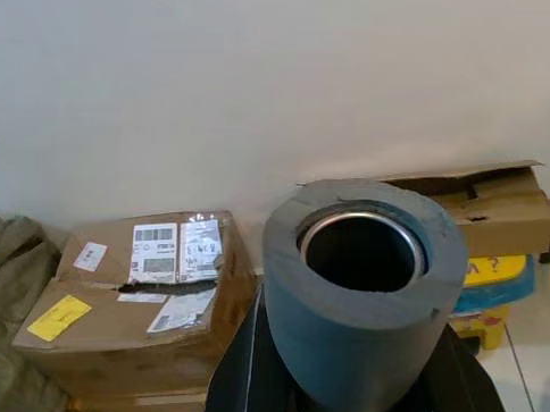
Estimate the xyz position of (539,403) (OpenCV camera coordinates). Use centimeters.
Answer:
(49.8, 37.3, 84.0)

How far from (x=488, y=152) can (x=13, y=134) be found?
877mm

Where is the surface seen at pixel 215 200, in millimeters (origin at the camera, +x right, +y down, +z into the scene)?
(-122, -12, 967)

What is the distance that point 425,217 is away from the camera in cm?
6.8

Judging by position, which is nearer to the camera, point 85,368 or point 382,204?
point 382,204

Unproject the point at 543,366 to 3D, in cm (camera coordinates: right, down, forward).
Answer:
(53.0, 31.6, 88.1)

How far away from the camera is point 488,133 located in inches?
31.97

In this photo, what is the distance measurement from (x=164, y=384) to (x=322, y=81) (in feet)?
2.095

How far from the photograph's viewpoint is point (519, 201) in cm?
73.9

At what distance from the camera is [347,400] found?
6.7cm

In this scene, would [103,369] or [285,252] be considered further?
[103,369]

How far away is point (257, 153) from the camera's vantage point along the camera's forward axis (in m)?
0.874

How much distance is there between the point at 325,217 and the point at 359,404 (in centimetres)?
2.8

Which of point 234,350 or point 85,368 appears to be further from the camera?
point 85,368

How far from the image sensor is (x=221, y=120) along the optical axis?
0.830 m

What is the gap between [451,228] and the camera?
0.066 meters

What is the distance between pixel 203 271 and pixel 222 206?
0.141 metres

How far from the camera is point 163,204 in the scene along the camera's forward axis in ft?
3.237

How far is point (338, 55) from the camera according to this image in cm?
73.2

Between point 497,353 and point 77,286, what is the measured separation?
2.815ft

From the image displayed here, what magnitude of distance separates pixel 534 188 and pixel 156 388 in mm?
788
